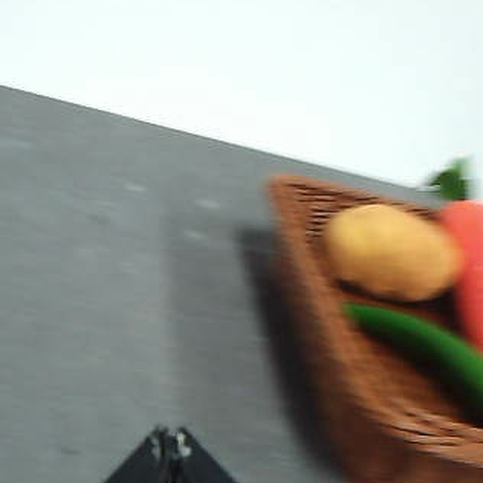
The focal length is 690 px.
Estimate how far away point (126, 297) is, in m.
0.42
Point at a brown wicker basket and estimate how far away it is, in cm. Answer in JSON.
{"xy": [408, 451], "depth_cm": 28.2}
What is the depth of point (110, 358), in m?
0.36
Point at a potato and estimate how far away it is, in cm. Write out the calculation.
Position in the image: (384, 249)
Endpoints: (327, 228), (454, 279)
Apparent size = √((454 - 327)² + (279 - 228)²) = 137 px
Real size ≈ 9.2 cm
Depth = focal length × real size / apparent size = 690 × 9.2 / 137 = 46.3 cm
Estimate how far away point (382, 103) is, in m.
0.77
